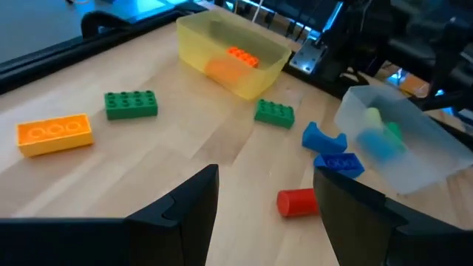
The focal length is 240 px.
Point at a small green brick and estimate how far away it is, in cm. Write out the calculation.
Position in the image: (275, 113)
Edge pixels: (255, 109), (294, 119)
Size in the image = sqrt((294 - 255)^2 + (119 - 109)^2) = 40 px
Real size: about 6.4 cm
Depth = focal length * real size / size in the image = 240 * 6.4 / 40 = 38.4 cm
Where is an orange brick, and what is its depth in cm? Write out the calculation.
Position in the image: (55, 133)
Edge pixels: (51, 118), (57, 151)
Size in the image = sqrt((57 - 51)^2 + (151 - 118)^2) = 34 px
Real size: about 3.7 cm
Depth = focal length * real size / size in the image = 240 * 3.7 / 34 = 26.1 cm
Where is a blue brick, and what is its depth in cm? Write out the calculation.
Position in the image: (339, 164)
Edge pixels: (319, 155), (364, 169)
Size in the image = sqrt((364 - 319)^2 + (169 - 155)^2) = 47 px
Real size: about 7.0 cm
Depth = focal length * real size / size in the image = 240 * 7.0 / 47 = 35.7 cm
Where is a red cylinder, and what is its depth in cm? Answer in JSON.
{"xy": [297, 202], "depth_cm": 26.8}
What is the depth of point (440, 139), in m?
0.388
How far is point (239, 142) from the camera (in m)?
0.345
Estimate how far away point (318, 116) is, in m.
0.438
